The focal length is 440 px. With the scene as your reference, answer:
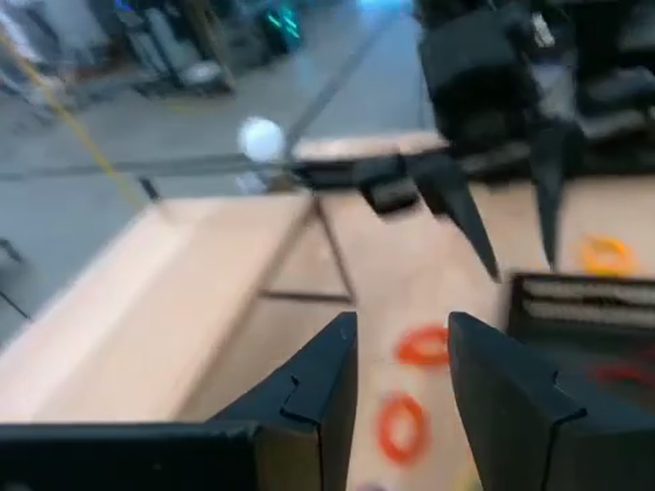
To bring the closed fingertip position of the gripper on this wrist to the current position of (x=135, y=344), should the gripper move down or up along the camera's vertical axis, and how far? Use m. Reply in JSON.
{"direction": "down", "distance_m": 0.051}

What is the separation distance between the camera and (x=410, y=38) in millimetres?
3905

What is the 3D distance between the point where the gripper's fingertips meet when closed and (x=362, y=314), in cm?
38.4

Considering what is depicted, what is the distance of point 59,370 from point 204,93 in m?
4.361

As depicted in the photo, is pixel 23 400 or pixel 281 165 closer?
pixel 23 400

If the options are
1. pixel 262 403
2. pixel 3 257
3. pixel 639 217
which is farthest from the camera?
pixel 3 257

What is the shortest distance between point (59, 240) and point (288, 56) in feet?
9.413

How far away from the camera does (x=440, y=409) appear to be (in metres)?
0.372

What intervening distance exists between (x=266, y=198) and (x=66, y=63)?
5.367 meters

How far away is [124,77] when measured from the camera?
191.16 inches

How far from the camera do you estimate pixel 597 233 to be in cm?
47.4

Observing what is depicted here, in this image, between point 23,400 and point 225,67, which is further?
point 225,67

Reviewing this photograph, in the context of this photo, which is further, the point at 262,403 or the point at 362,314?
the point at 362,314

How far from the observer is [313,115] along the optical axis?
3.148 metres

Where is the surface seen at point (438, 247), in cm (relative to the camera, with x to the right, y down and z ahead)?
(13.7, 0.2, 53.5)

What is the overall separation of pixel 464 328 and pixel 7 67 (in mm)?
6024

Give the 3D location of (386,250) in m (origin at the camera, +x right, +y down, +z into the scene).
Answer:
(0.076, 0.006, 0.560)

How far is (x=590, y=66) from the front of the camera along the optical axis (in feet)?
2.339

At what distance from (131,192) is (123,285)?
2855 millimetres

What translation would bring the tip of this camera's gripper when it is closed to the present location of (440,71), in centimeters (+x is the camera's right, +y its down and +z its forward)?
(4.2, -11.4, 12.6)

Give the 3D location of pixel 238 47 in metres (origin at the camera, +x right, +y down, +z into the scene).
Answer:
(-0.862, -1.933, 4.372)

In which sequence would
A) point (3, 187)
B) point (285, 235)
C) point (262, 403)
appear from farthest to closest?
1. point (3, 187)
2. point (285, 235)
3. point (262, 403)

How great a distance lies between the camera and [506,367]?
0.239 feet

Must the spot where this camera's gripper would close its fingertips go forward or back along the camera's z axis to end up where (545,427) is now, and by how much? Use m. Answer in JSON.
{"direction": "back", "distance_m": 0.050}

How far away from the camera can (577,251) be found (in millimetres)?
461

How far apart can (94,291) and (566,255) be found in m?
0.469

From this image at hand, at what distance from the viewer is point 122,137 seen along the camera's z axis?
156.51 inches
